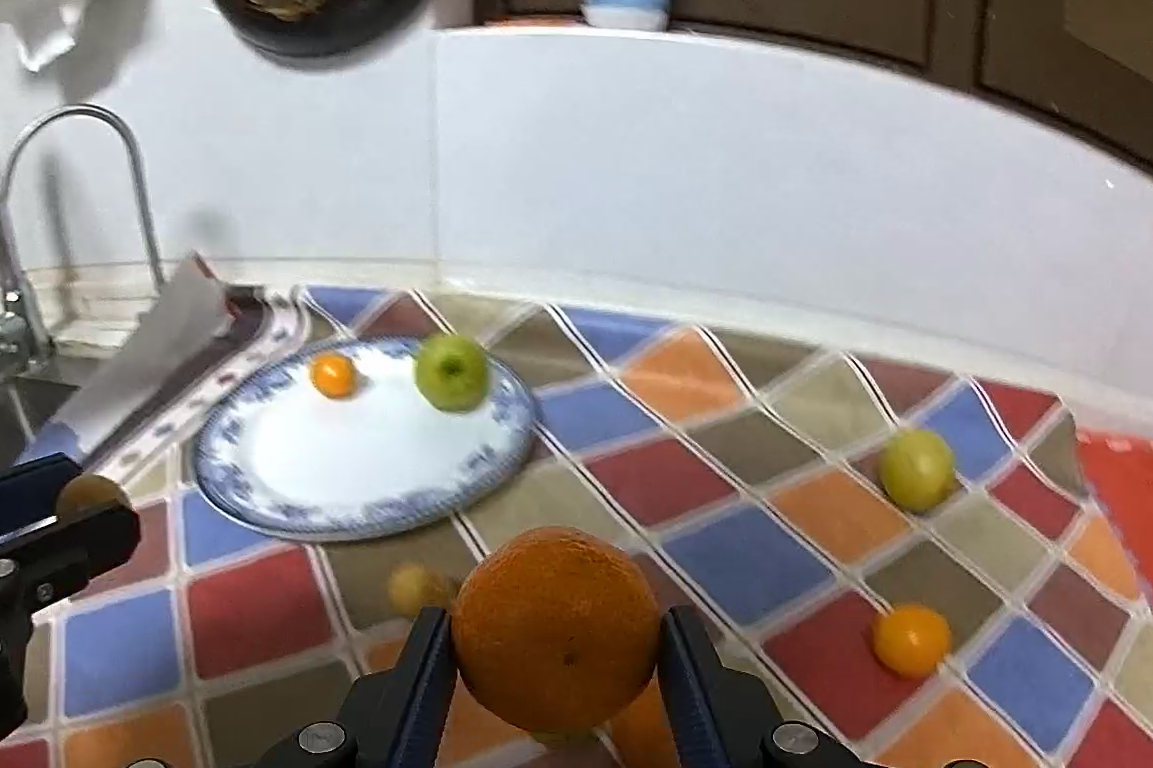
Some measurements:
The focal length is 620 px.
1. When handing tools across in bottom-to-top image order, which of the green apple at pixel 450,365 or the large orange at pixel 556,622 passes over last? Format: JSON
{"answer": "the green apple"}
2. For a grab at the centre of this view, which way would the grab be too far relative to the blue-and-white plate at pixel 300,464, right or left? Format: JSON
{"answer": "right"}
